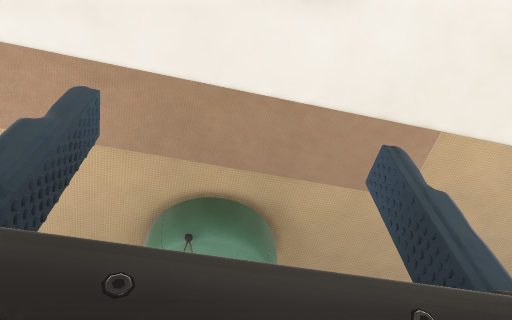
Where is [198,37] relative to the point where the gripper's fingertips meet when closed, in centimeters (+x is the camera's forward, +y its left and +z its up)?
(22.9, 5.3, 11.5)

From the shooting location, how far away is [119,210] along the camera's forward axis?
148.4 cm

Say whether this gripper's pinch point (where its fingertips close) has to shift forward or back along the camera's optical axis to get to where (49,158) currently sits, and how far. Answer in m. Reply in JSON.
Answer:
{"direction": "back", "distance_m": 0.050}

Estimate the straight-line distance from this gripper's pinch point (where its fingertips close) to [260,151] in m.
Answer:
1.203

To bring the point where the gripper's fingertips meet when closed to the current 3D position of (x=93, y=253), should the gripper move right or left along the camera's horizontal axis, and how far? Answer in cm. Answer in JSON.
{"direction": "left", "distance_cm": 2.1}

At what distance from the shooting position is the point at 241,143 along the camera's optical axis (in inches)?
52.56

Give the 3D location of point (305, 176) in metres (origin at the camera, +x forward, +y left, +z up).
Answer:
(1.420, -0.185, -0.062)

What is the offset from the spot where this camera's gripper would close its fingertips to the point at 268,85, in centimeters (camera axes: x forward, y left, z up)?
(25.9, -1.8, 7.3)

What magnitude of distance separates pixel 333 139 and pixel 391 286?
129.8 cm

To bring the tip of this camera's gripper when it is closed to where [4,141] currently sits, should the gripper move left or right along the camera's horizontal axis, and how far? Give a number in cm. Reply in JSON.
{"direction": "left", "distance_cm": 6.1}

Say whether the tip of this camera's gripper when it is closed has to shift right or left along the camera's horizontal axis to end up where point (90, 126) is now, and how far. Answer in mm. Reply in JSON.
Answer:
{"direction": "left", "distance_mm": 54}

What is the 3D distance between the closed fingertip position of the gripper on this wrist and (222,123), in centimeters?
114.9

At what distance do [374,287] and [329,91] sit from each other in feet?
1.206

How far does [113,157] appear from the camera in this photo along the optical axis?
135.6 cm

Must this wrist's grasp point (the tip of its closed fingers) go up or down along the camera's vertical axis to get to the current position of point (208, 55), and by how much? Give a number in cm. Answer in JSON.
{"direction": "up", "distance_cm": 10.0}

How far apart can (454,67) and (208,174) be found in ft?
3.559

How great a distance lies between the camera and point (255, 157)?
53.85 inches

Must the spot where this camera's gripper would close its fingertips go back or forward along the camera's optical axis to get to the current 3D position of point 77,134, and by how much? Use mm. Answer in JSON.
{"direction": "back", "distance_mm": 33}

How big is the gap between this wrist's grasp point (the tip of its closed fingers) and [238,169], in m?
1.252

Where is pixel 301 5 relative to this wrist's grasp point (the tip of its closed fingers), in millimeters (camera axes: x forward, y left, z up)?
(217, -49, 142)
